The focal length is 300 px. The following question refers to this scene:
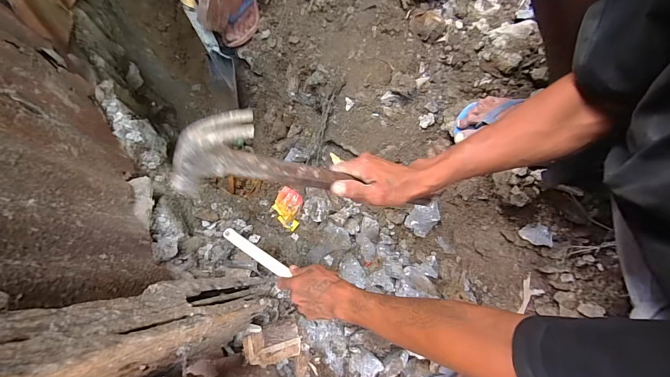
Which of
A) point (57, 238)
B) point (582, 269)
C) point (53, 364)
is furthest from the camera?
point (582, 269)

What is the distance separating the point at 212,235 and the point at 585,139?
2.056 ft

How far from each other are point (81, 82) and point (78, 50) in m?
0.168

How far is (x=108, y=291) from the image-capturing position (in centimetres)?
35.9

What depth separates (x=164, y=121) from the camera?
950 mm

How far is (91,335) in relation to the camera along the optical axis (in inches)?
7.70

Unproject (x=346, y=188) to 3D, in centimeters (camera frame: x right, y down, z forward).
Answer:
(1.4, 0.0, 38.0)

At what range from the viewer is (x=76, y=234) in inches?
14.47

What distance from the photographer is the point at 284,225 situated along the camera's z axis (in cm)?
72.2

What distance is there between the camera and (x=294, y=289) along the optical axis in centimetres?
48.0

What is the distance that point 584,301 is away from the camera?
0.531m

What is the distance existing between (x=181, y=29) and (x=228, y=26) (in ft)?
1.484

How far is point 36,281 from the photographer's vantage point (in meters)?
0.287

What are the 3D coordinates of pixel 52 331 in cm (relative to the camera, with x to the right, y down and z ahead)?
(-16.6, 8.4, 17.9)

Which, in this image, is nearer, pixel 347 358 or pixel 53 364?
pixel 53 364

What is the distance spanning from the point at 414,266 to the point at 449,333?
361 mm

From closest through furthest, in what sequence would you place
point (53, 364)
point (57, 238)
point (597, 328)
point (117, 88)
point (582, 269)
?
point (53, 364)
point (597, 328)
point (57, 238)
point (582, 269)
point (117, 88)

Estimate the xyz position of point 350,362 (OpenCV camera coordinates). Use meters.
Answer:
(0.032, 0.357, 0.626)

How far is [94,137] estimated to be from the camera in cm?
53.3

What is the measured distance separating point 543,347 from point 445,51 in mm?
602

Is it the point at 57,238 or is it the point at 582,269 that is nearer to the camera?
the point at 57,238

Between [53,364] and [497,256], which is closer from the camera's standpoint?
[53,364]

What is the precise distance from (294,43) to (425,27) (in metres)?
0.343
